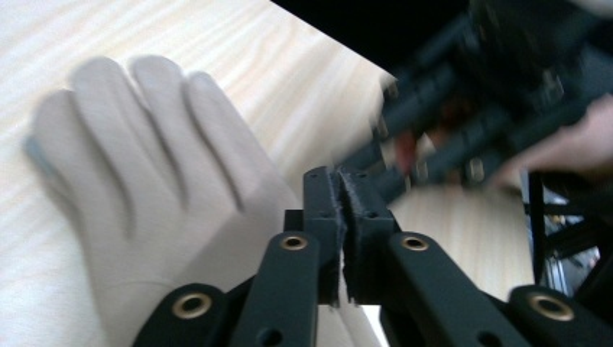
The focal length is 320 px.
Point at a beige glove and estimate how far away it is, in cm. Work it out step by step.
Pixel: (172, 194)
Edge pixels: (74, 222), (246, 127)
Size in the image = √((246 - 74)² + (222 - 127)²) = 196 px
True size ≈ 10.4 cm
Depth = focal length · true size / size in the image = 320 · 10.4 / 196 = 17.0 cm
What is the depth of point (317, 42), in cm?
30.3
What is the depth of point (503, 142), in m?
0.132
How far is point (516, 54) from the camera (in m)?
0.140
